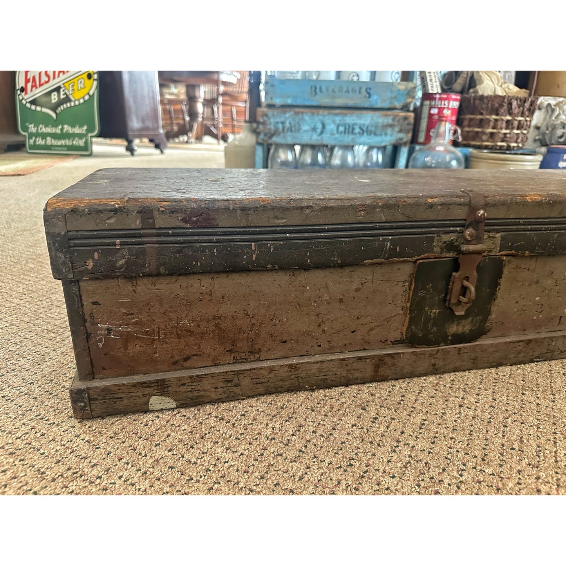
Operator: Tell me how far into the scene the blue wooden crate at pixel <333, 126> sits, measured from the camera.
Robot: 170 centimetres.
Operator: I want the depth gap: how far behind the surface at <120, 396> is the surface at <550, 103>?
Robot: 101 centimetres.
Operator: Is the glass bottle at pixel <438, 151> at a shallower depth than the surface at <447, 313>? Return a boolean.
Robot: False
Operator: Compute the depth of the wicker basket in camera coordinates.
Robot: 170 centimetres.
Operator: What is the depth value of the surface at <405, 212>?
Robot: 88 centimetres.
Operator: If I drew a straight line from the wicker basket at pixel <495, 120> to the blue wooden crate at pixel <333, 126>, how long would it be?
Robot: 45 centimetres.
